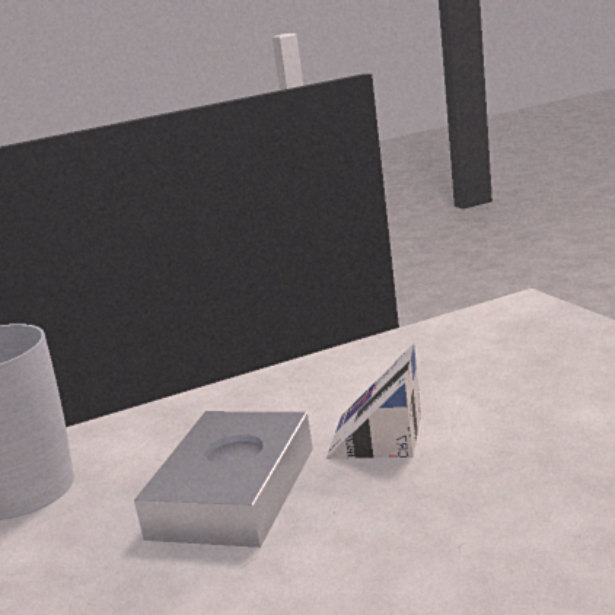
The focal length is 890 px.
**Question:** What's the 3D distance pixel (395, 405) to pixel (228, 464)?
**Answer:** Approx. 0.122 m

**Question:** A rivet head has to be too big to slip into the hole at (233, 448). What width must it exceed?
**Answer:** Approx. 0.041 m

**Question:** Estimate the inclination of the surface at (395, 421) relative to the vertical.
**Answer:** Approx. 0 deg

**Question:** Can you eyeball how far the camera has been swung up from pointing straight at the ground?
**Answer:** Approx. 70 deg

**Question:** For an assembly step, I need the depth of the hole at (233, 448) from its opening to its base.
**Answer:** Approx. 0.006 m

